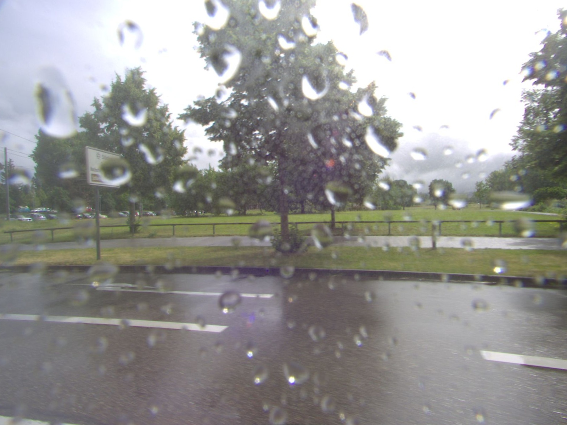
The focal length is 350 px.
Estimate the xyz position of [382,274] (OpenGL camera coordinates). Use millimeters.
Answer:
(2301, -1377, -8022)

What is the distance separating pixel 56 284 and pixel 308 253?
6715 mm

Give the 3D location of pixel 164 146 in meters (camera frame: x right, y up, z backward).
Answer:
(-7.22, 3.89, -21.36)

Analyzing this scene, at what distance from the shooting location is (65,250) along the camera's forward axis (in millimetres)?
13576

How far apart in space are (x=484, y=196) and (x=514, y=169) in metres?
61.3

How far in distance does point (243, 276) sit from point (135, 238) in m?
12.1

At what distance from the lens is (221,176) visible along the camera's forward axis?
5117cm

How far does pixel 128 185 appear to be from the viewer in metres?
21.5

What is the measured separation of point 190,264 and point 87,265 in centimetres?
305

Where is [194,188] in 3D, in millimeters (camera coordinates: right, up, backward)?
(-13901, 3612, -54549)

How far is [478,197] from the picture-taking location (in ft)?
235

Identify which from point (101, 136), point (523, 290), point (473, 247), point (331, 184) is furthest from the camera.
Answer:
point (101, 136)

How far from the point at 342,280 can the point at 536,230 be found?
1319 centimetres

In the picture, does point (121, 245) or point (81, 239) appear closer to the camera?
point (121, 245)

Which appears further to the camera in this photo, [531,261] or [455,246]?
[455,246]

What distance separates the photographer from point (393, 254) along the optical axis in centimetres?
1102

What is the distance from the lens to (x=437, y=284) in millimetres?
6974

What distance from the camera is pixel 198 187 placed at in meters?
54.5

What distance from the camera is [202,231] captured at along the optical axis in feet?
68.3

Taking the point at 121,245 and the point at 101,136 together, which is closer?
the point at 121,245

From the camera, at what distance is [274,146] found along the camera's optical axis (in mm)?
12677

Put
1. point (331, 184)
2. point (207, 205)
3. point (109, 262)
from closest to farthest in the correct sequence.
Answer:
point (109, 262) < point (331, 184) < point (207, 205)

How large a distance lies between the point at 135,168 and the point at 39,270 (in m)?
11.8
